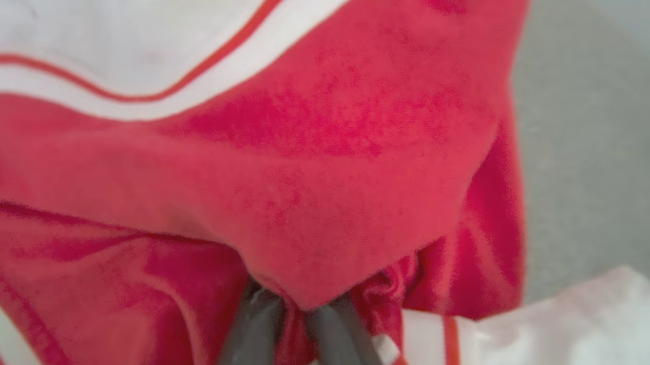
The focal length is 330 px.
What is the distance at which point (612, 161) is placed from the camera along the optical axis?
0.24 meters

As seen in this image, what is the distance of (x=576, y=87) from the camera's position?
25.4 centimetres

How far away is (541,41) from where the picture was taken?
0.26 meters

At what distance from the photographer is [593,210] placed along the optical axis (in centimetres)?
22.0

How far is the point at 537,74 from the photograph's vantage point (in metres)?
0.24

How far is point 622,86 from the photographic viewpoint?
27.9 cm

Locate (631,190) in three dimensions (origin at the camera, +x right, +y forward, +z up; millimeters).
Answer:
(212, 242, -5)

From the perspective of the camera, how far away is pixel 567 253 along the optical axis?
0.661 feet

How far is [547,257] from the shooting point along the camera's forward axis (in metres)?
0.20

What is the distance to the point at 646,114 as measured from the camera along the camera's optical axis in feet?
0.92

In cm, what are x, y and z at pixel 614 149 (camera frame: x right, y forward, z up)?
(20.5, 24.9, 2.3)

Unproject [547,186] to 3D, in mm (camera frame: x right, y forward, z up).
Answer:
(134, 212, -2)
